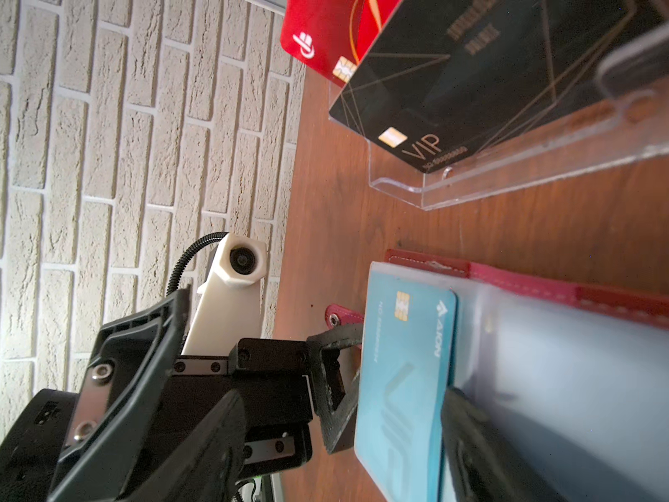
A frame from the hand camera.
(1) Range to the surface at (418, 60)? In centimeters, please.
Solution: 7.6 cm
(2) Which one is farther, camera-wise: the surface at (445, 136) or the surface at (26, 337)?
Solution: the surface at (26, 337)
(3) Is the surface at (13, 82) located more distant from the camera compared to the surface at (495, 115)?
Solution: yes
